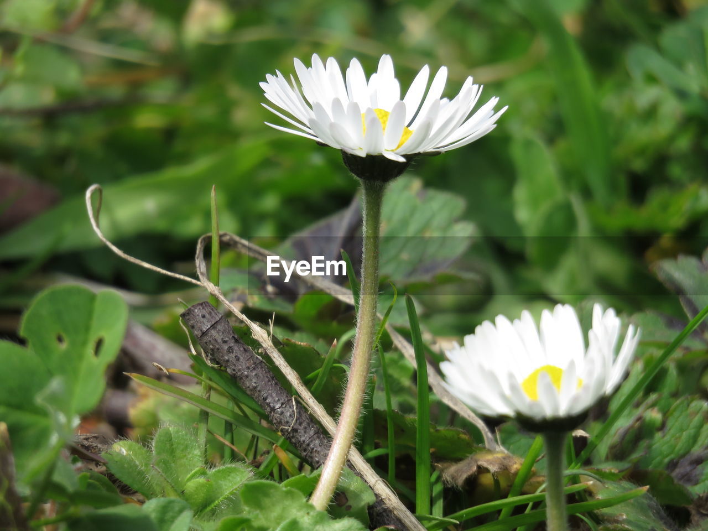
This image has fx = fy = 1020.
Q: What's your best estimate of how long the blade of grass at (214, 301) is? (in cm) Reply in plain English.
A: Physically, the blade of grass at (214, 301) is about 2.7 centimeters in length.
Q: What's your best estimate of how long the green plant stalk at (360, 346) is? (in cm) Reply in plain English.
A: Physically, the green plant stalk at (360, 346) is about 3.0 centimeters in length.
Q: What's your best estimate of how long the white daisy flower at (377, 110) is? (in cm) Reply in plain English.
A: Physically, the white daisy flower at (377, 110) is about 2.1 centimeters in length.
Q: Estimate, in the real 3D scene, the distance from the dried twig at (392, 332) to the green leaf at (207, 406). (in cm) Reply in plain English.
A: The real-world distance between the dried twig at (392, 332) and the green leaf at (207, 406) is approximately 2.4 centimeters.
